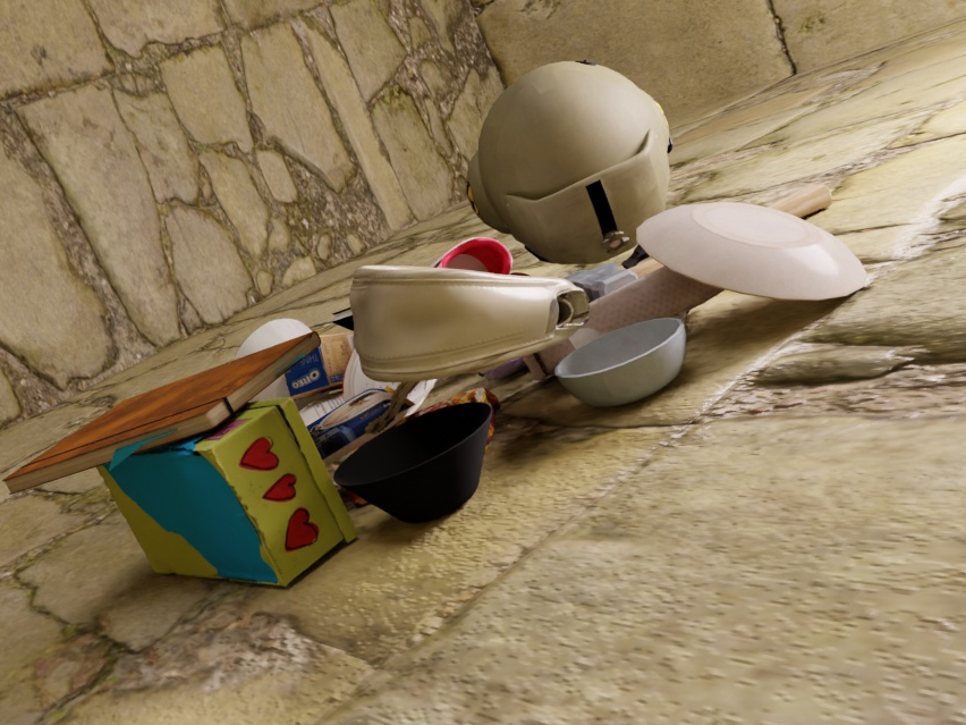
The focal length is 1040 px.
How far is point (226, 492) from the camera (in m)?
0.77
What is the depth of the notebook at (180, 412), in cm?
84.4
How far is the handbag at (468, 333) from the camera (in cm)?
86.3
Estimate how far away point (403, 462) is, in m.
0.72
